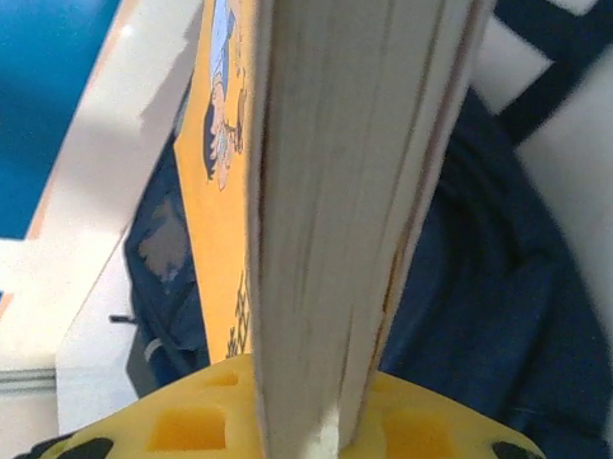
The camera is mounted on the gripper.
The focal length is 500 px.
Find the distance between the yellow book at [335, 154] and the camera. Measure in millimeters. 50 mm
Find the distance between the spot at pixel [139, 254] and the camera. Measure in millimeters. 510 mm
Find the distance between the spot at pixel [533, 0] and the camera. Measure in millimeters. 277 mm
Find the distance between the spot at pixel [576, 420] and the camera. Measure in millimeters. 217 mm
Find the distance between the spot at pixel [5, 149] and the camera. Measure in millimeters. 557 mm
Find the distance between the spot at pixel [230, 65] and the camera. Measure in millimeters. 154 mm
